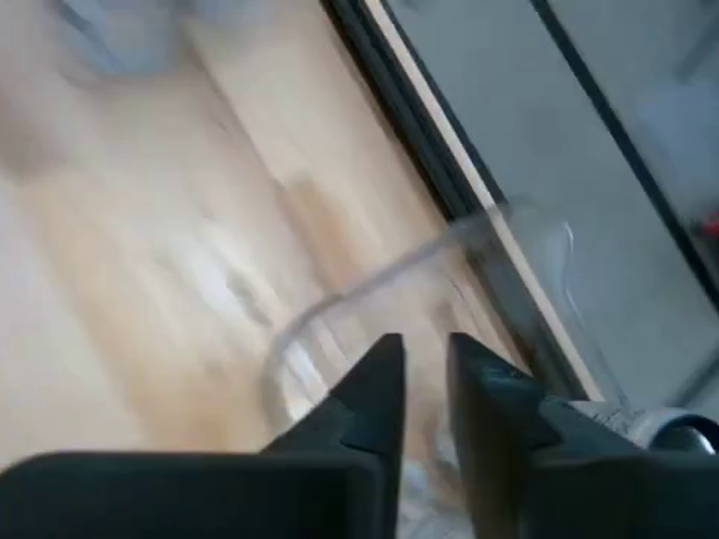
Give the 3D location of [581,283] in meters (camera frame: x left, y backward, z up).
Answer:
(-0.671, -1.442, -0.043)

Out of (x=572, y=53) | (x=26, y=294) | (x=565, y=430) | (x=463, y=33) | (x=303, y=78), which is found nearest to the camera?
(x=565, y=430)

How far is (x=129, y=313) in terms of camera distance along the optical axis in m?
0.270

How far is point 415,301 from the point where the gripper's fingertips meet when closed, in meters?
0.219

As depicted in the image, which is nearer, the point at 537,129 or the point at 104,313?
the point at 104,313

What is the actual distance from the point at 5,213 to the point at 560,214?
1.461 meters

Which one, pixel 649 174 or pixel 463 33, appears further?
pixel 649 174

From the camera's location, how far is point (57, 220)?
0.877ft

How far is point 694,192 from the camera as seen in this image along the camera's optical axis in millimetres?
1703

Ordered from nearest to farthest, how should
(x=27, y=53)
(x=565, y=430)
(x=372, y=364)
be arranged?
(x=565, y=430)
(x=372, y=364)
(x=27, y=53)

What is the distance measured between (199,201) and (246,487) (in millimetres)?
279

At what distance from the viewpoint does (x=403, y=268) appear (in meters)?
0.329

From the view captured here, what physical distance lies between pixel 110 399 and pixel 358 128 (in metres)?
0.226

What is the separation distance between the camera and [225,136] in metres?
0.308

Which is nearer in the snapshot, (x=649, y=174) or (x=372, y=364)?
(x=372, y=364)

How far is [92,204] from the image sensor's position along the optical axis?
275 millimetres

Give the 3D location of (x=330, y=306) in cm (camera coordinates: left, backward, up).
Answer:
(1.8, -30.7, -2.3)

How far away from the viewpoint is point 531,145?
149.2cm

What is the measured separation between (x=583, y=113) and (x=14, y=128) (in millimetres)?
1690

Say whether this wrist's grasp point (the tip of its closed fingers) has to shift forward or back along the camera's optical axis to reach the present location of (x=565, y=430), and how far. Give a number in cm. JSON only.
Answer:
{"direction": "back", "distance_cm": 4.6}

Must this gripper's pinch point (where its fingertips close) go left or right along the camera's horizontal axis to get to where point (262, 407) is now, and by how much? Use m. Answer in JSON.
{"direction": "left", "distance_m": 0.070}

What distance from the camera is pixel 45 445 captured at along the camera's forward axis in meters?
0.245

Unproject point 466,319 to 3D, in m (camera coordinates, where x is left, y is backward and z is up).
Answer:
(-0.075, -0.336, -0.035)

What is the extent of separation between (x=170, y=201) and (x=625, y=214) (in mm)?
1617

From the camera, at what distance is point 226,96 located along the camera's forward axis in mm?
313

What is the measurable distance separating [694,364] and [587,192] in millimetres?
655

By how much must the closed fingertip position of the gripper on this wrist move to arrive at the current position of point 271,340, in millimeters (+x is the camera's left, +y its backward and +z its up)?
(66, -183, -23)
